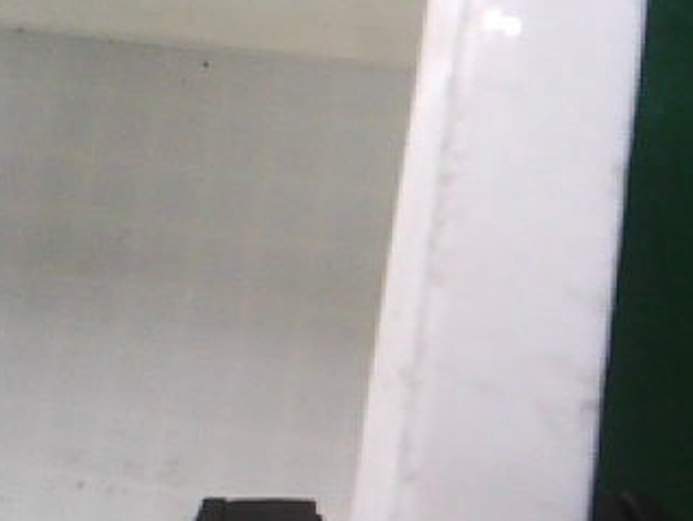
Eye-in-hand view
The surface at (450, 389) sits 0.091 meters from the camera.
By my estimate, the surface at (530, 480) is 0.090 meters from the camera.
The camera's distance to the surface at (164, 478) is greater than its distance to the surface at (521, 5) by 0.207 meters.
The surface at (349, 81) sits 0.313 meters from the camera.
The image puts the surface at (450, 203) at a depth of 0.095 meters.
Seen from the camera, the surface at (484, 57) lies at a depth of 0.098 meters.
